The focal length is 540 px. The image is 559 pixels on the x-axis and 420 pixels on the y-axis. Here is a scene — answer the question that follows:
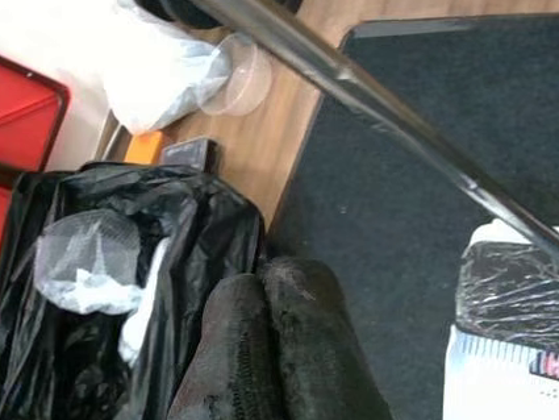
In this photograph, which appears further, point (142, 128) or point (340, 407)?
point (142, 128)

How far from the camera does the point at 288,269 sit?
0.305 feet

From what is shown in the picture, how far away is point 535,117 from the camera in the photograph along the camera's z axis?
65.8cm

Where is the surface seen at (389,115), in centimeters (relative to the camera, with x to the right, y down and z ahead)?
(5.1, -4.4, 25.3)

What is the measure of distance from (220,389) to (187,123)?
117.1cm

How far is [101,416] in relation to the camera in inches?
33.85

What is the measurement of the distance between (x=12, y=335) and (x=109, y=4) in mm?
675

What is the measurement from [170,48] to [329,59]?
93.2 centimetres

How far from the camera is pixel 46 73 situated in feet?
3.94

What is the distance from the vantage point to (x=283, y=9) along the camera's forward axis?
20.3 centimetres

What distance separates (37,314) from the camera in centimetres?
80.6

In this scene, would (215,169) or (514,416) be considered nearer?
(514,416)

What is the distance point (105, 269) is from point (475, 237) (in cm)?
53.6

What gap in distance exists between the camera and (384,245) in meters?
0.75

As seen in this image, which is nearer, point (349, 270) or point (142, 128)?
point (349, 270)

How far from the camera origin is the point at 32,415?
31.41 inches

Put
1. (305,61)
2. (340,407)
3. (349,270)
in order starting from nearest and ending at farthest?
1. (340,407)
2. (305,61)
3. (349,270)

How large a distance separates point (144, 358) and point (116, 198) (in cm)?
25.8

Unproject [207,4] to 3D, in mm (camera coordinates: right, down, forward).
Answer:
(-26, -74, 189)

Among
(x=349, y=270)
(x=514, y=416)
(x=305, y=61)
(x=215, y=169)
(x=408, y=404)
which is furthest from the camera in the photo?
(x=215, y=169)

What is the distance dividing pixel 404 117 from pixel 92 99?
46.37 inches

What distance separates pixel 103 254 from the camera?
0.82 meters

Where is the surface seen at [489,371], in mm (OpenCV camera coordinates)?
(224, 173, 599)
